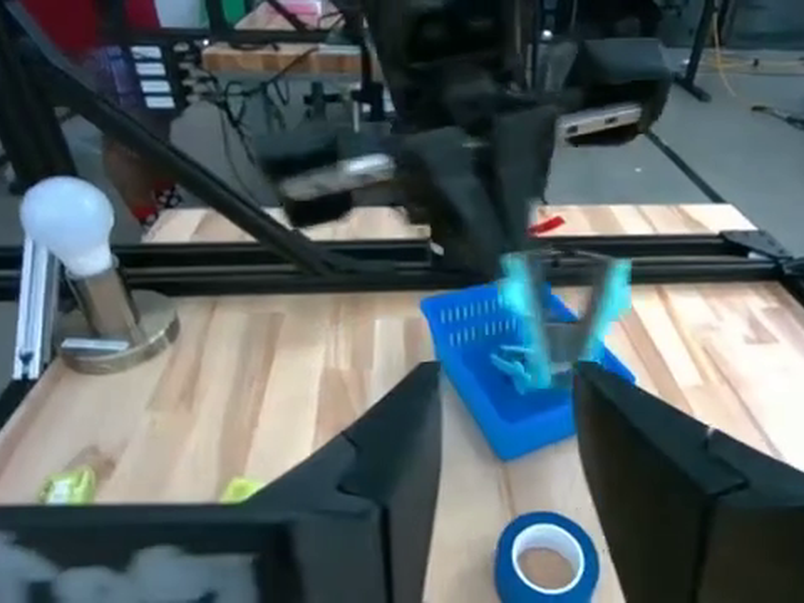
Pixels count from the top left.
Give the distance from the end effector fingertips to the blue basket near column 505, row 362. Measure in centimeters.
about 35.0 cm
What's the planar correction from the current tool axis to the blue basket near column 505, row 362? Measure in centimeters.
right 1.9 cm and down 15.5 cm
